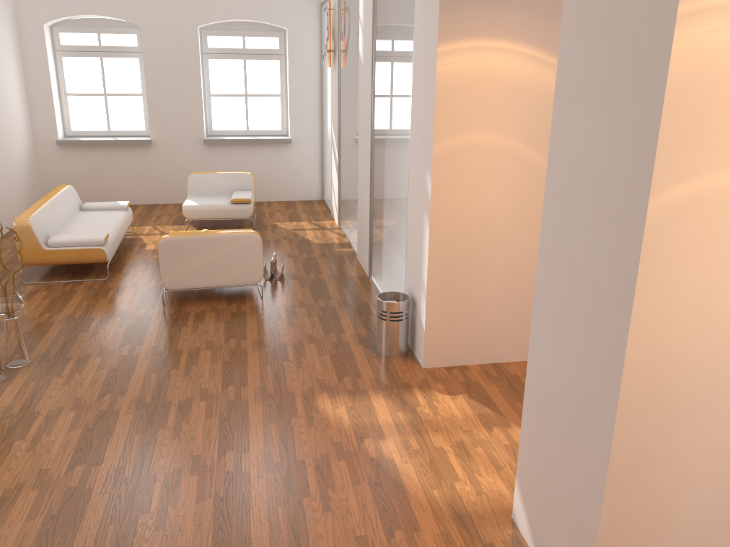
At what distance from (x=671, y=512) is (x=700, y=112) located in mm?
1461

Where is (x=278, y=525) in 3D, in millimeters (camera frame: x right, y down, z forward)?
(-414, 1210, 3079)

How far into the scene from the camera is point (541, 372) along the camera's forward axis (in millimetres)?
2754

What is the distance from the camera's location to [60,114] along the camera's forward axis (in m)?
9.66

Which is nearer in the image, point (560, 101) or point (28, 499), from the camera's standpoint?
point (560, 101)

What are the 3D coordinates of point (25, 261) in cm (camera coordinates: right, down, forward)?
(-333, -11, 628)

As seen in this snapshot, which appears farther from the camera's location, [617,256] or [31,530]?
[31,530]

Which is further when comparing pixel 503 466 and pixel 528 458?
pixel 503 466

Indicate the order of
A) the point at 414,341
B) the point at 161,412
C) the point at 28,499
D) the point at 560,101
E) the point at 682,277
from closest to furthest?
the point at 682,277
the point at 560,101
the point at 28,499
the point at 161,412
the point at 414,341

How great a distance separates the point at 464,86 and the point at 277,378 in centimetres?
235

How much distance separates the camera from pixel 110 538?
117 inches

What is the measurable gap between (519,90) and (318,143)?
20.7ft

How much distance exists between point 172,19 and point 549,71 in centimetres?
689

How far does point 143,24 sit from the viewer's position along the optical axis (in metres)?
9.22

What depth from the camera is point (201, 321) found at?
550cm

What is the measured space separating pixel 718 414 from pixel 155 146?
905 cm

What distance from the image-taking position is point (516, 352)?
4797 millimetres

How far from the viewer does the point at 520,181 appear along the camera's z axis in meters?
4.38

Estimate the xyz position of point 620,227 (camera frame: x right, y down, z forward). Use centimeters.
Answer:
(85, -15, 212)

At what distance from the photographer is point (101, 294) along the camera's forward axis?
610cm

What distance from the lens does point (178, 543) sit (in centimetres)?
295

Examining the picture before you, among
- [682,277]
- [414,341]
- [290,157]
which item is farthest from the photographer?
[290,157]

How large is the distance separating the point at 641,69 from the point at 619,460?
1.32m
